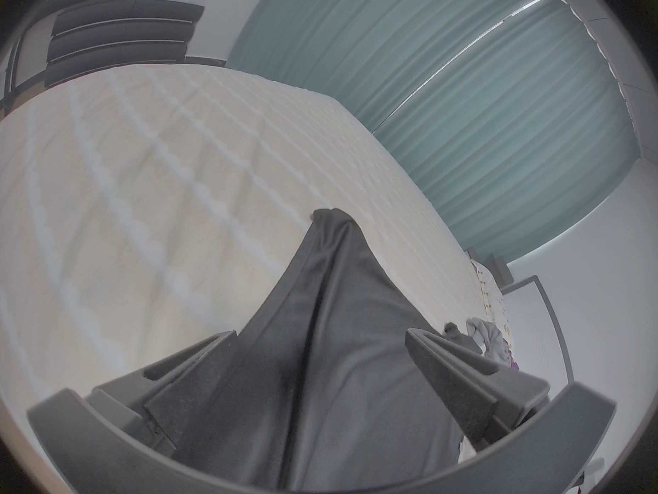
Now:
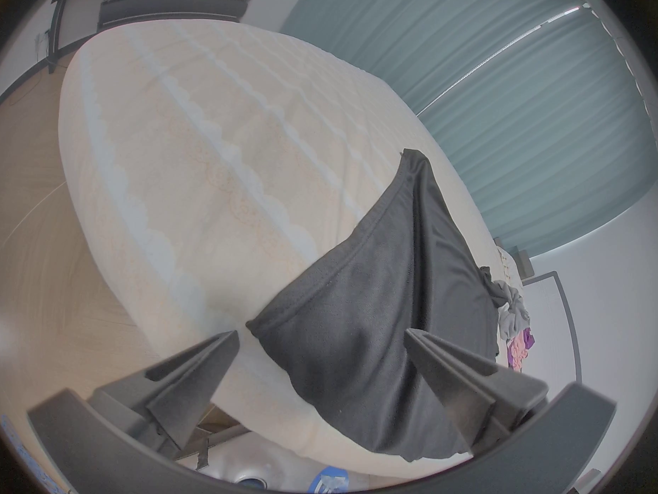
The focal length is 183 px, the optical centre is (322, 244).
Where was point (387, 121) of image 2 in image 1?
[305, 160]
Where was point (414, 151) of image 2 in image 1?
[330, 212]
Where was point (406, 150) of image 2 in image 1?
[317, 213]
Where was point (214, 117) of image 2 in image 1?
out of view
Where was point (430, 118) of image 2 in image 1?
[388, 131]
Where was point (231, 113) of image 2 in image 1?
out of view
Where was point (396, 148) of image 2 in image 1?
[304, 209]
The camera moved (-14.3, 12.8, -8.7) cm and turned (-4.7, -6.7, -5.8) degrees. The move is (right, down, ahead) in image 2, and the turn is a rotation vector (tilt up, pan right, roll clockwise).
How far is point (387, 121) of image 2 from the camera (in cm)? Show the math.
Same point in image 1: (305, 160)
Lens distortion: too large to triangulate
Estimated depth: about 39.4 cm
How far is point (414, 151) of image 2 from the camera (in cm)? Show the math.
Same point in image 1: (330, 212)
Lens distortion: too large to triangulate
Estimated depth: about 33.0 cm
